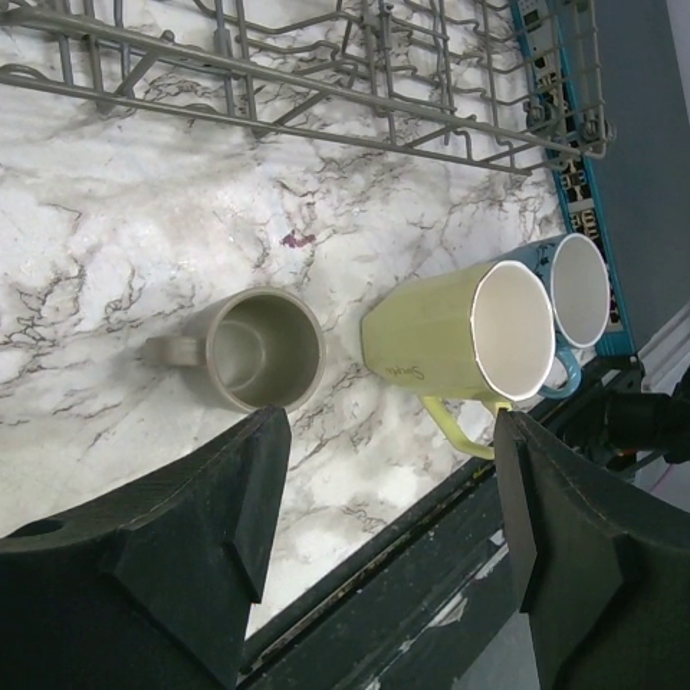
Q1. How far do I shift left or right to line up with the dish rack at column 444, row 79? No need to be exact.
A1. 0.03 m to the right

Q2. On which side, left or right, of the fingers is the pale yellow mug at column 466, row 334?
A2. right

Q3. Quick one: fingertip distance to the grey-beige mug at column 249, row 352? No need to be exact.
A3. around 0.20 m

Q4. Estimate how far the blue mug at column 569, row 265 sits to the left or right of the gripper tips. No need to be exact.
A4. 0.12 m to the right

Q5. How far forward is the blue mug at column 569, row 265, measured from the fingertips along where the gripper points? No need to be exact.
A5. around 0.24 m

